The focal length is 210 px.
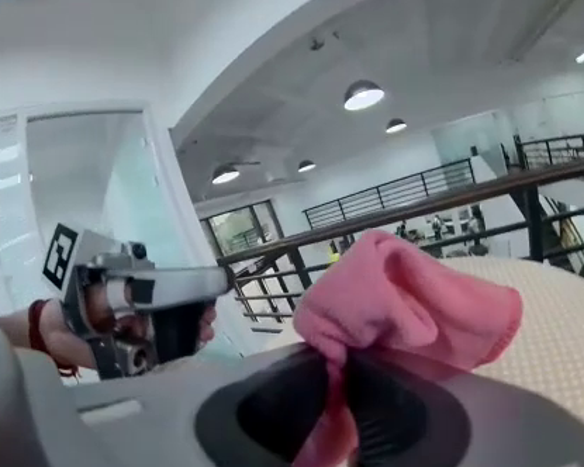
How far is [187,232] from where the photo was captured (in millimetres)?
1848

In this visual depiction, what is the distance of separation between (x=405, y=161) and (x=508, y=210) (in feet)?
12.961

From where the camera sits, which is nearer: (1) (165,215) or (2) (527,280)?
(2) (527,280)

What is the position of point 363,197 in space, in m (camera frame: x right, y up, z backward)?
(2.613, 1.353, -7.428)

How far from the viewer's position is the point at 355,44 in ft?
10.747

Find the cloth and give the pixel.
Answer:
[403, 300]

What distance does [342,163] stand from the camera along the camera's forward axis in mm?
7482

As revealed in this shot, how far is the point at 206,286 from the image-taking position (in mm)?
171

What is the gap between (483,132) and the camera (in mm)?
5029

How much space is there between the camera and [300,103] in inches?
195.09

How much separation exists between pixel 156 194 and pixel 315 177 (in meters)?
6.939

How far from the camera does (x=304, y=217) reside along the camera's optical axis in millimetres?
8753

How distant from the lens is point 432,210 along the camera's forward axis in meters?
0.876

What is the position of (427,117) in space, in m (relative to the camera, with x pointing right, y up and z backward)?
(4.129, 3.819, -5.357)

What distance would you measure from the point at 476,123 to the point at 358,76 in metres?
4.707

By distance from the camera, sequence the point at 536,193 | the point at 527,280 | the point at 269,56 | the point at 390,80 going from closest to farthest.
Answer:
the point at 527,280, the point at 536,193, the point at 269,56, the point at 390,80

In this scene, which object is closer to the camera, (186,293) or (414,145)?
(186,293)

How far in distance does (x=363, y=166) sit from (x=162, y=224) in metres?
6.861
